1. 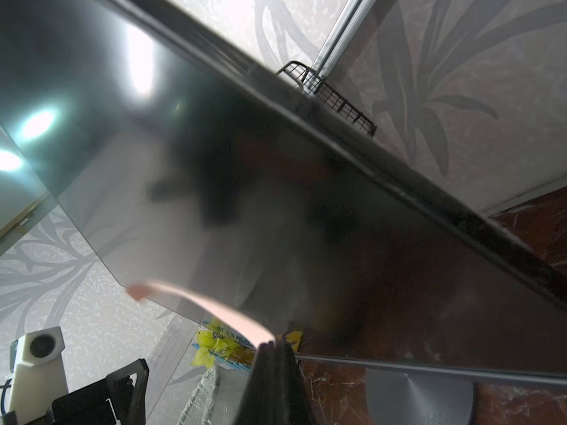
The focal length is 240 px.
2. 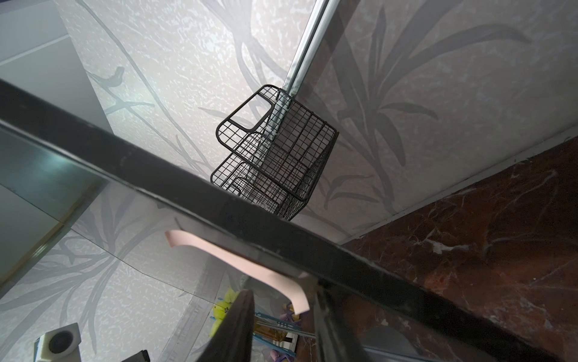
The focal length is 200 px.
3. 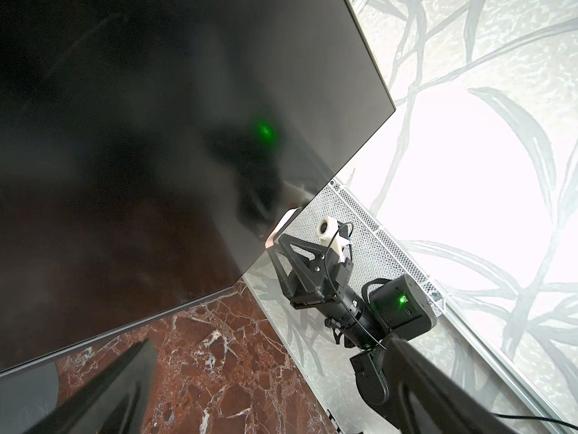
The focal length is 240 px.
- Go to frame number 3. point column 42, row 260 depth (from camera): 12.9 centimetres
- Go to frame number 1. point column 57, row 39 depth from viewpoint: 8.1 centimetres
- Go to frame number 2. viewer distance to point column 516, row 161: 33.8 centimetres
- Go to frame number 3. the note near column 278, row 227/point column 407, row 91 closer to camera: the note near column 278, row 227
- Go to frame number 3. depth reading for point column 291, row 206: 31.2 centimetres
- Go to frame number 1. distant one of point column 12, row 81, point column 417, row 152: point column 417, row 152
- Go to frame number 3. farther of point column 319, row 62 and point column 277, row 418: point column 277, row 418
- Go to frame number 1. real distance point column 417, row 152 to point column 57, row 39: 49.8 centimetres
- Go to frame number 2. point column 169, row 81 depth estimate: 50.7 centimetres
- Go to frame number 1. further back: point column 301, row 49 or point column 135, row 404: point column 301, row 49
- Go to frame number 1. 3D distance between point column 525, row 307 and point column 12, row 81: 24.4 centimetres
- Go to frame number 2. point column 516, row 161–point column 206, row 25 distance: 58.9 centimetres
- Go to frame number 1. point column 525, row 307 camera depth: 10.7 centimetres
